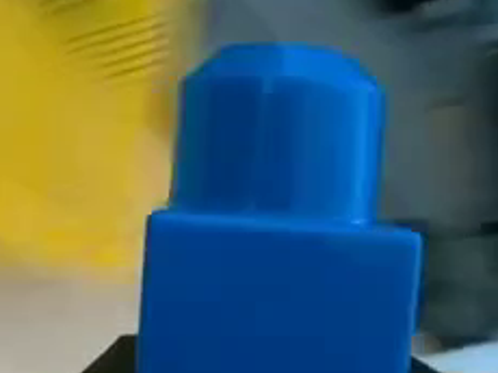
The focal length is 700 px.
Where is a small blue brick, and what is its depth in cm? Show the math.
Pixel: (273, 350)
Opposite edges: (144, 284), (416, 306)
Apparent span = sqrt((416 - 144)^2 + (306 - 284)^2) = 273 px
Real span: about 3.1 cm
Distance from the camera = focal length * real span / apparent span = 700 * 3.1 / 273 = 7.9 cm
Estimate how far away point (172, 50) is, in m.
0.31
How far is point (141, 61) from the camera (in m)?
0.31
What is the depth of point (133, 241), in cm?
26.9
